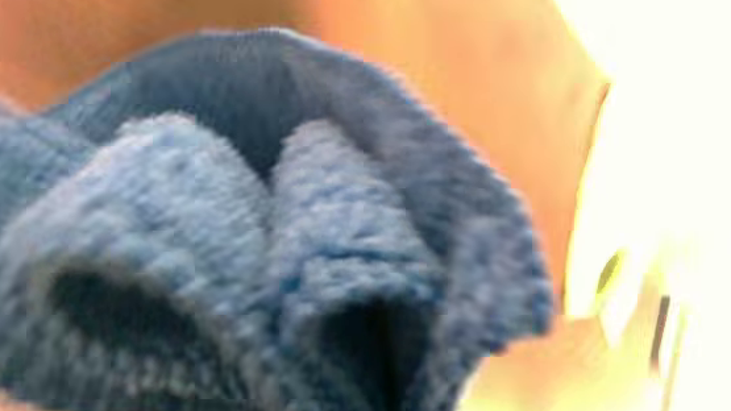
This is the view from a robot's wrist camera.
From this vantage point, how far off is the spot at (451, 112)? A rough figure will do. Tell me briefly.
I'd estimate 33 centimeters.
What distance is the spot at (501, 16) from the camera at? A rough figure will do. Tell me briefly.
About 37 centimeters from the camera.
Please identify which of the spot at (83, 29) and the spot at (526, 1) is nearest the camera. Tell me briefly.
That's the spot at (83, 29).
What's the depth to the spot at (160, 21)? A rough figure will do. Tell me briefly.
Depth: 19 centimeters.
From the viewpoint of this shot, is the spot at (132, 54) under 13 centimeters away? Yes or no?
No
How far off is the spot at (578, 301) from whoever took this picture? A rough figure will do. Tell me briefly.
53 centimeters or so.
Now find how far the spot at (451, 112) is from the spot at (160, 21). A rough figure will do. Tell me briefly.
The distance is about 21 centimeters.
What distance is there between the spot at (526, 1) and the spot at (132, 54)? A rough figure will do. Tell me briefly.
approx 35 centimeters
